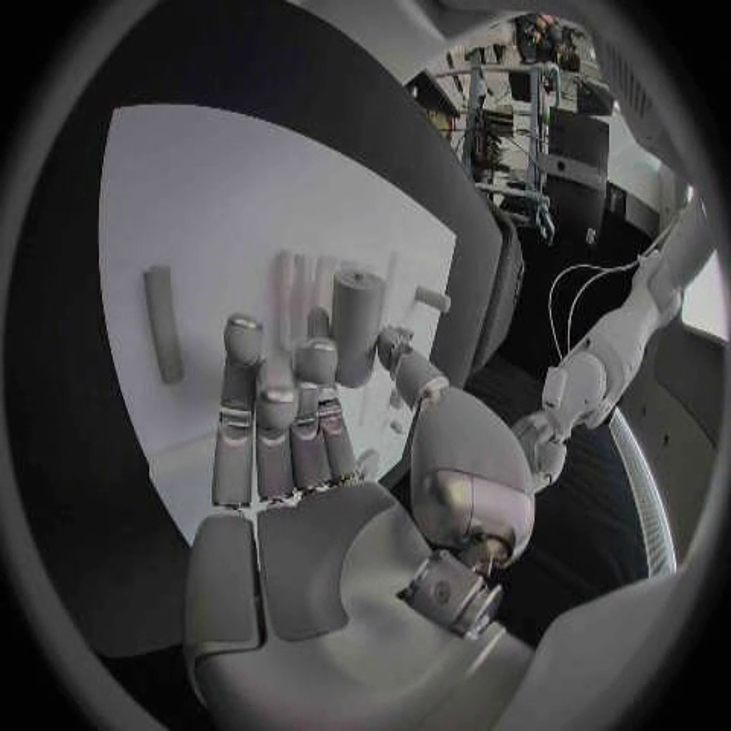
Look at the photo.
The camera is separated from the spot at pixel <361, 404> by 0.24 meters.
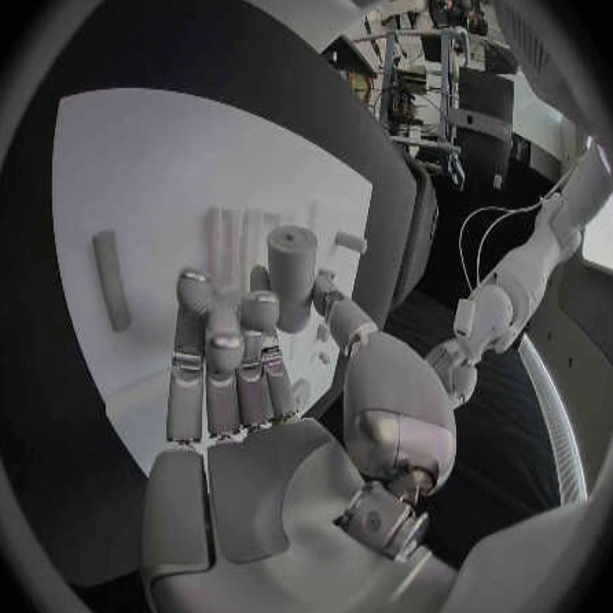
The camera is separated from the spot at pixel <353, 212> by 0.27 meters.
